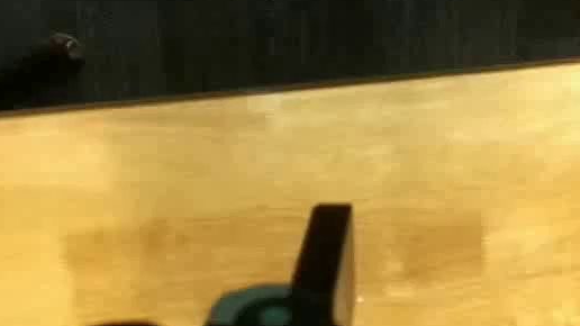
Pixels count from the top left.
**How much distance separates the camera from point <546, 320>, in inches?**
21.7

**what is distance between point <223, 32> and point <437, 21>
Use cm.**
33.8

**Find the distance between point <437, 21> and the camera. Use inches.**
51.6

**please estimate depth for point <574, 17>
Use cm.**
130.2

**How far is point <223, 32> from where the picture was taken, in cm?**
131.9

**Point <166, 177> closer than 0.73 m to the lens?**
Yes.

